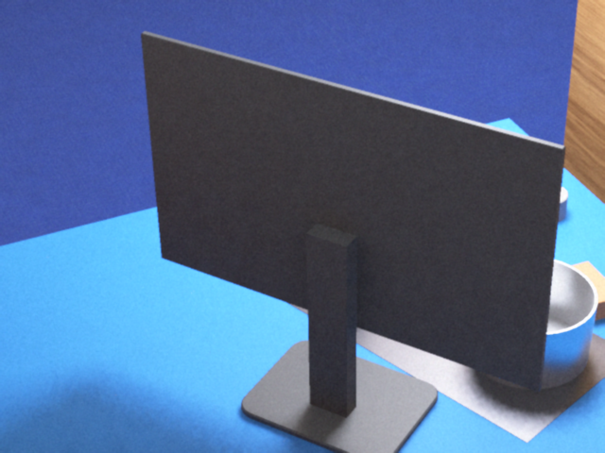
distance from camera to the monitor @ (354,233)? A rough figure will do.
Roughly 6ft
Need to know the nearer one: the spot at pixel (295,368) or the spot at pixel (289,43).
The spot at pixel (295,368)
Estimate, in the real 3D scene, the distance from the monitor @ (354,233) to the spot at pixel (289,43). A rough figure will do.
Roughly 8ft
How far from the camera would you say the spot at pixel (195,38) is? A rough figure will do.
Roughly 14ft
